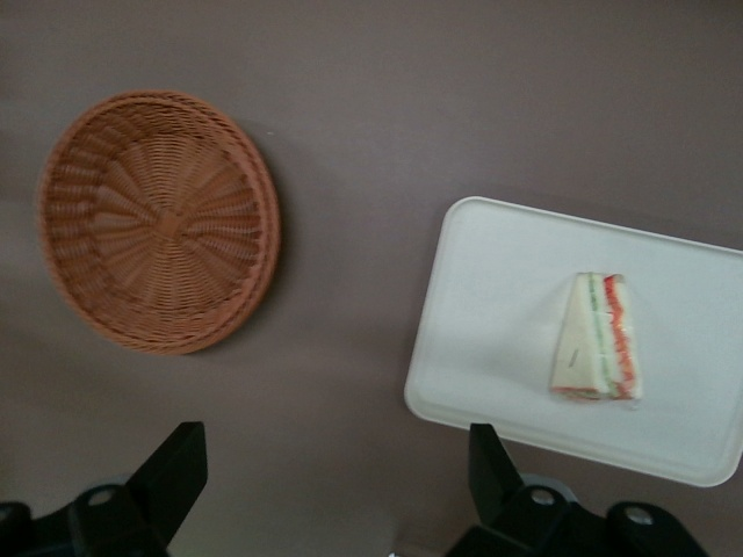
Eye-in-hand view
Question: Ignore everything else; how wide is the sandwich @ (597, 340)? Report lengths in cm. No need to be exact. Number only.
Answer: 7

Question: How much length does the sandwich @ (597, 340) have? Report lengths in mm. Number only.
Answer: 138

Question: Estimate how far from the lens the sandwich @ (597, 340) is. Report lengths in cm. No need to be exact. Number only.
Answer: 46

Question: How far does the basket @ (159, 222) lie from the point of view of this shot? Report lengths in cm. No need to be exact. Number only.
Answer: 54

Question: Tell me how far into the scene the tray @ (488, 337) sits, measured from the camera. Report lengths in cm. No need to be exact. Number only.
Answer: 52

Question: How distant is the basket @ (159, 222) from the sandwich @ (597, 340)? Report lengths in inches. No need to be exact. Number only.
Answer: 20

